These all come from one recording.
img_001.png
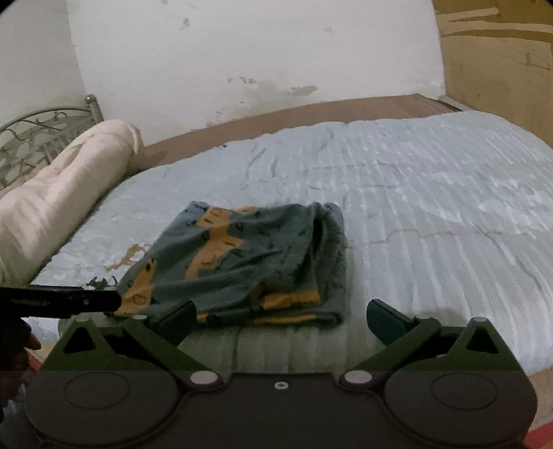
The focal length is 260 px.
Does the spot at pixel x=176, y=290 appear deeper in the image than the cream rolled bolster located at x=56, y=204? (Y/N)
N
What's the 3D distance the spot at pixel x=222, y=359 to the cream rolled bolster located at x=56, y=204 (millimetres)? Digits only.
653
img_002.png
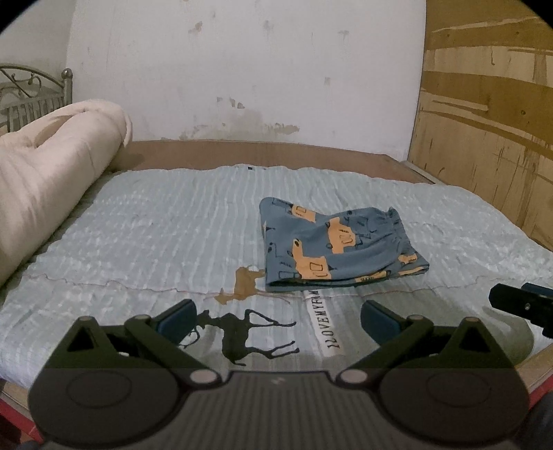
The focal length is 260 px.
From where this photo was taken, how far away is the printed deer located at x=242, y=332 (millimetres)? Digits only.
220
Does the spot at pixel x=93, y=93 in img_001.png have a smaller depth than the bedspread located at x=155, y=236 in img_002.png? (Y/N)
N
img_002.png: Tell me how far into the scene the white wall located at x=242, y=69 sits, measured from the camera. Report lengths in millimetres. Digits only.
1191
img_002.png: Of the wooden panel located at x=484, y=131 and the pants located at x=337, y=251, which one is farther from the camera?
wooden panel
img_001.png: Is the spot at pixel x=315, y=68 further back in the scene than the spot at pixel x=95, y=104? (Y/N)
N
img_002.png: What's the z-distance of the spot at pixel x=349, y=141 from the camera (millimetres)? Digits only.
1440
